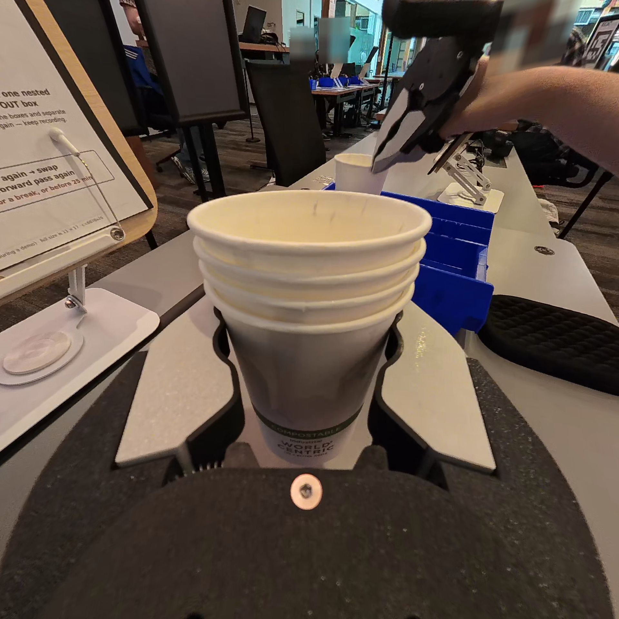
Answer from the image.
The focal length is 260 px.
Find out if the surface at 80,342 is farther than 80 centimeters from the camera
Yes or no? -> no
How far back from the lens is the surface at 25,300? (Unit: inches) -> I'd say 56.4 inches.
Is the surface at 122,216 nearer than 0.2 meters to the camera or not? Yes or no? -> no
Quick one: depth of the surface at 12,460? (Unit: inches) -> Depth: 9.1 inches.
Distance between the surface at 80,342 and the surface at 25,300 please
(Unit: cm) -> About 170.2 centimeters apart.
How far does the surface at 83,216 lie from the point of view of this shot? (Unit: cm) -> The camera is 24.1 centimeters from the surface at 83,216.
